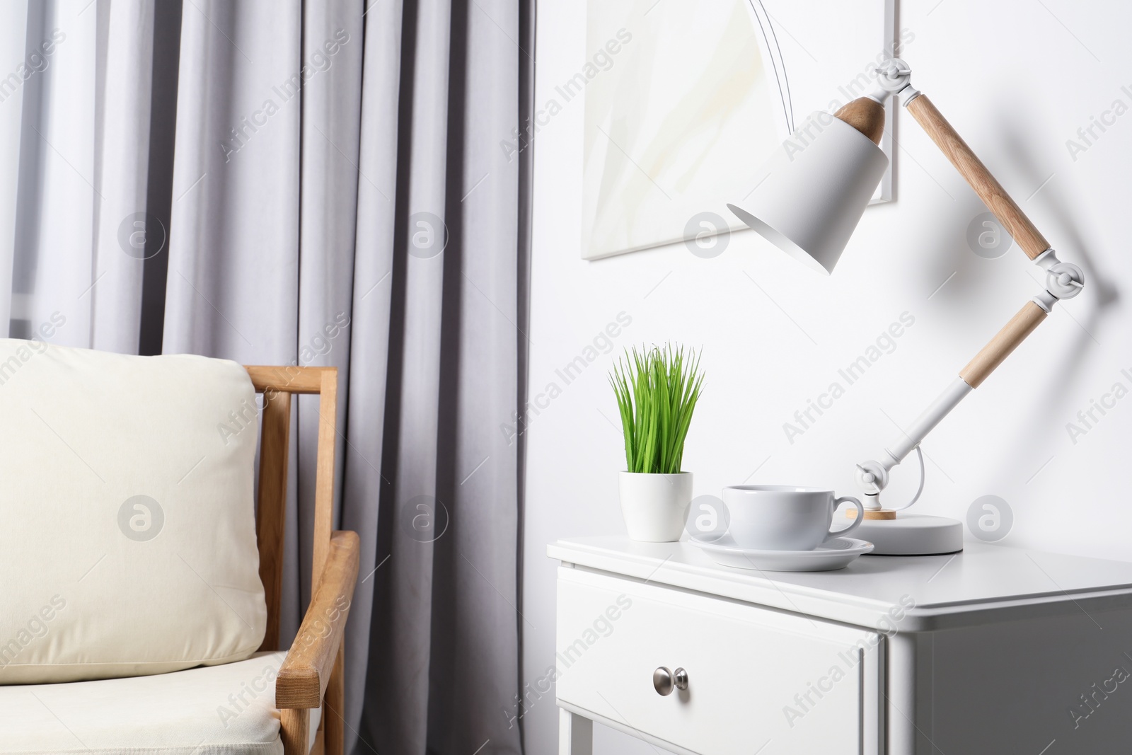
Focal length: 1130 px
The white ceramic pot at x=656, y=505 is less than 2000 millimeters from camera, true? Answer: yes
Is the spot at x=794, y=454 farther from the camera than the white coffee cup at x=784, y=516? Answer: yes
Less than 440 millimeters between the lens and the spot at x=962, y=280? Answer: no
